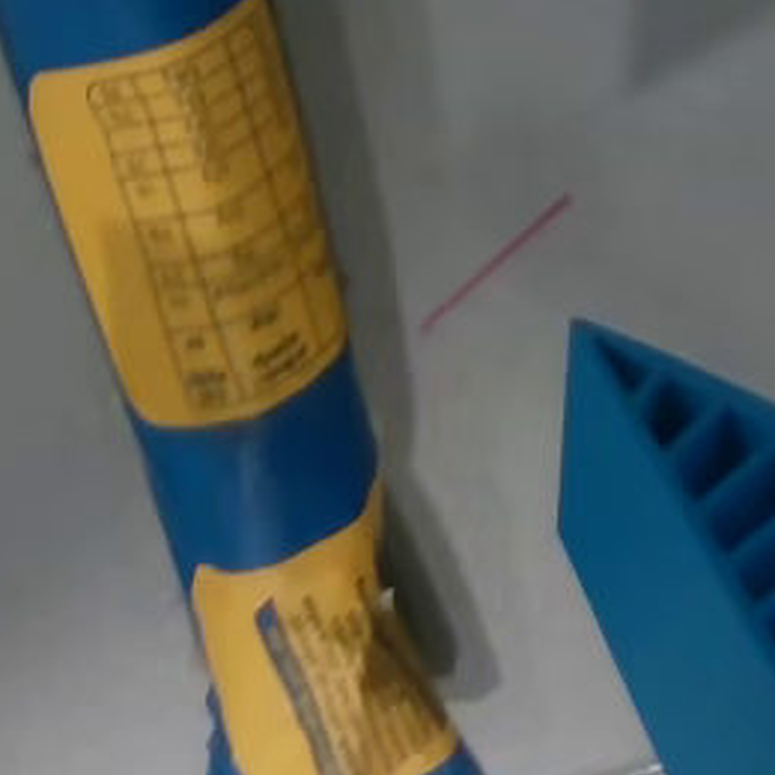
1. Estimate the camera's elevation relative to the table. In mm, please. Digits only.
244
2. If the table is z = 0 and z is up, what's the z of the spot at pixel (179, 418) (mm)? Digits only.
29
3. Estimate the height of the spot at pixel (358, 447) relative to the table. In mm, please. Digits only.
24
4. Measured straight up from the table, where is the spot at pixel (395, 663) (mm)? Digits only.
22
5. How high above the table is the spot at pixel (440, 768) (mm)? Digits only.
21
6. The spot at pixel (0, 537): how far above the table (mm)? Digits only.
0
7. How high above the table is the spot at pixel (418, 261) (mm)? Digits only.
0
